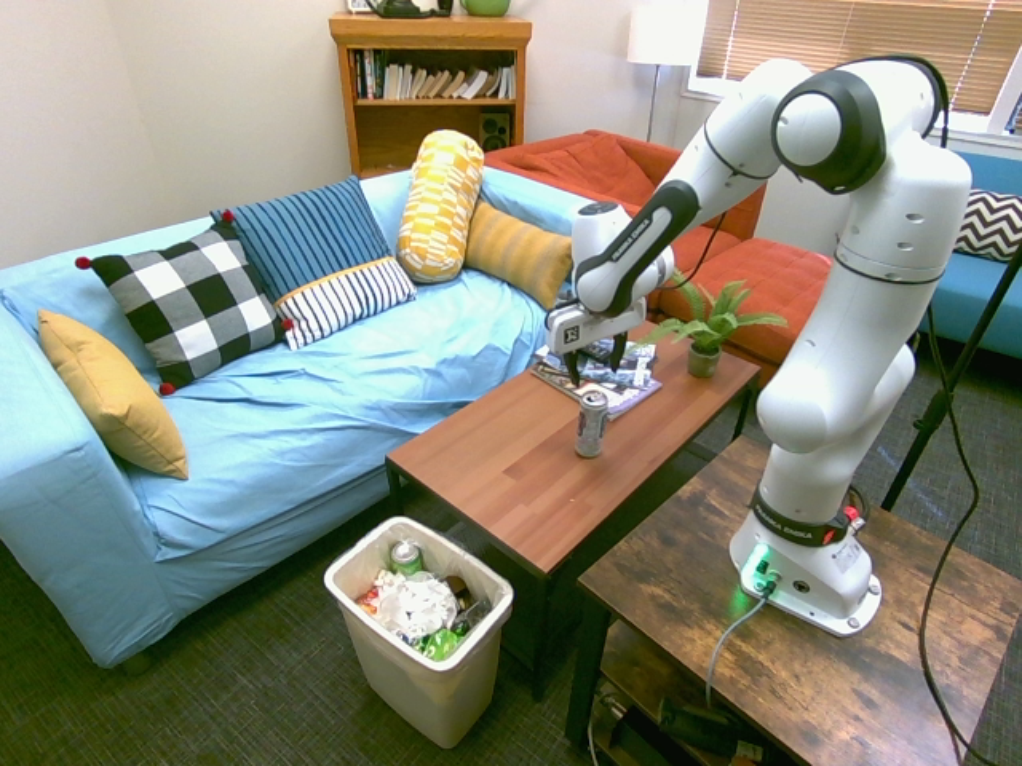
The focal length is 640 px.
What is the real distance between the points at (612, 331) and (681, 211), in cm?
37.6
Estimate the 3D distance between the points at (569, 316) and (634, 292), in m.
0.175
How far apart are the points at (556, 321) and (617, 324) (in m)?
0.131
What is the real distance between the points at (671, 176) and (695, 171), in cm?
3.3
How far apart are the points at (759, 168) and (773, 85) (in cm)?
9.6
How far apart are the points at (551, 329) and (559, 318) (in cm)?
2.5
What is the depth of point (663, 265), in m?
0.992
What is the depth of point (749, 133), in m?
0.742
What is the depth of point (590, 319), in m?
1.136
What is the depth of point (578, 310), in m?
1.121
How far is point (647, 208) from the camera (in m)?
0.846
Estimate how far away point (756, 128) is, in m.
0.736
